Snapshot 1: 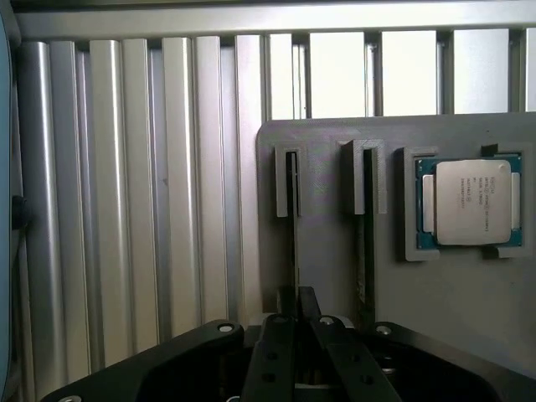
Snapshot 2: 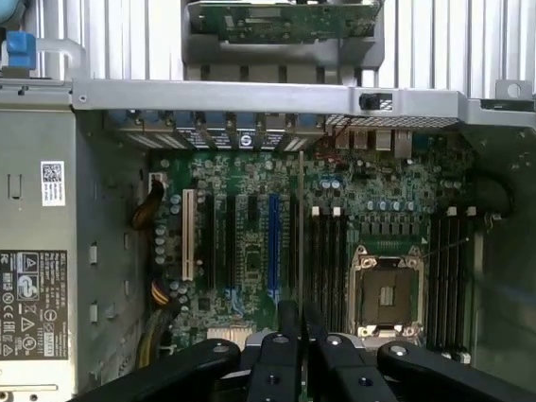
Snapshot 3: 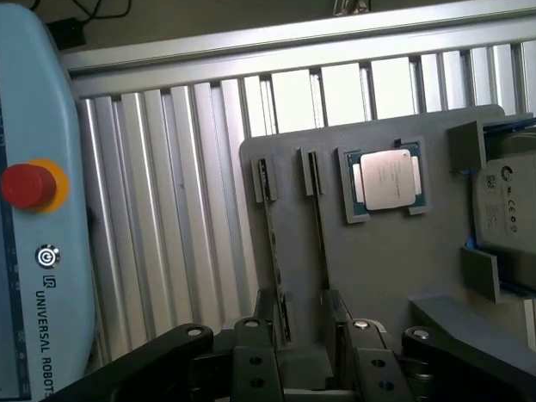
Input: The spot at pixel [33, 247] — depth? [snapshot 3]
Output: Estimated at 0.236 m.
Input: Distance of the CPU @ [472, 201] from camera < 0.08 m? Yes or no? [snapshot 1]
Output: no
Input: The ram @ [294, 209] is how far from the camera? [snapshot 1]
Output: I'd estimate 0.154 m.
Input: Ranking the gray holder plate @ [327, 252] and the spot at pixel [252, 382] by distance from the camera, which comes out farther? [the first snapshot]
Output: Farther: the gray holder plate @ [327, 252]
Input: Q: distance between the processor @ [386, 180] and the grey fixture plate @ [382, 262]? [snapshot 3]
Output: It's about 0.066 m.
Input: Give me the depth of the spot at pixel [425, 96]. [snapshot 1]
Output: 0.181 m.
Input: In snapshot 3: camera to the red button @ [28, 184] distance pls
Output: It's 0.215 m away.
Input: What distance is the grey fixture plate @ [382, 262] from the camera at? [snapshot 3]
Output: Roughly 0.265 m from the viewpoint.
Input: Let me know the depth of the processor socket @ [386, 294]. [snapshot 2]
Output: I'd estimate 0.371 m.
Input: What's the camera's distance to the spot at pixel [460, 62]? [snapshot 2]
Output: Around 0.400 m.
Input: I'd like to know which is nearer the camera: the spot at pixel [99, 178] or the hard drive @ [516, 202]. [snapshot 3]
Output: The hard drive @ [516, 202] is nearer the lens.
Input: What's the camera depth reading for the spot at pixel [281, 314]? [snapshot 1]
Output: Its depth is about 0.118 m.
